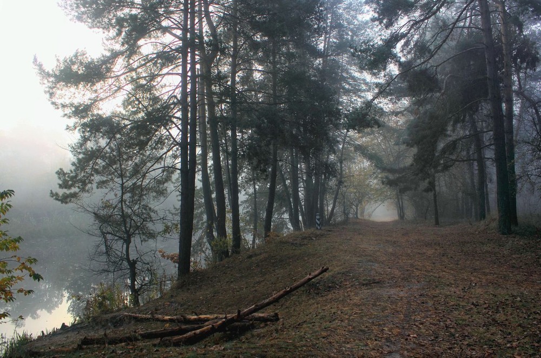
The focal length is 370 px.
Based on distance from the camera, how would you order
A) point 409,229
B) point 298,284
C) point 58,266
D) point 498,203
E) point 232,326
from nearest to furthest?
point 232,326 → point 298,284 → point 498,203 → point 409,229 → point 58,266

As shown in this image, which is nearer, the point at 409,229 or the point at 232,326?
the point at 232,326

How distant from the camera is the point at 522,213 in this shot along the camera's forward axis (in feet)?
61.9

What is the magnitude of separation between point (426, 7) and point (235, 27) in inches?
254

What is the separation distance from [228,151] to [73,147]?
192 inches

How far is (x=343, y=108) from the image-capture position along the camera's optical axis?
15.0 meters

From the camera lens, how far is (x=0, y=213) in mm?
6453

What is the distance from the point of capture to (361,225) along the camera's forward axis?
24.0m

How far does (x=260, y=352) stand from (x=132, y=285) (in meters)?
9.73

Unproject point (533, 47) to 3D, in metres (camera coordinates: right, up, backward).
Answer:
(10.04, 5.02, -14.06)

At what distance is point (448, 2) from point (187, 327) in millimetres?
12242

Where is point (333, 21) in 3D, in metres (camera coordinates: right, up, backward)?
(3.68, 9.20, -21.50)

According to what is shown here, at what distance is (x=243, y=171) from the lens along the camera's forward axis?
2059 centimetres

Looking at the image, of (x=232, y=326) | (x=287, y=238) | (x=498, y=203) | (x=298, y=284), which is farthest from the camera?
(x=287, y=238)

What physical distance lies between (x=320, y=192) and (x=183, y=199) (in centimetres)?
1525

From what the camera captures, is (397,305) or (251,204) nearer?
(397,305)

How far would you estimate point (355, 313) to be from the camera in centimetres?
552

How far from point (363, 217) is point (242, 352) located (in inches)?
2119

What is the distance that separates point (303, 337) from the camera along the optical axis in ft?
15.7

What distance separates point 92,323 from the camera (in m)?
9.42

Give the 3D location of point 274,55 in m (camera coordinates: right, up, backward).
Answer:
(0.14, 4.99, -14.94)

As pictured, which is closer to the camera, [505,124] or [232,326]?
[232,326]

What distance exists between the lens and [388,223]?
32094 millimetres
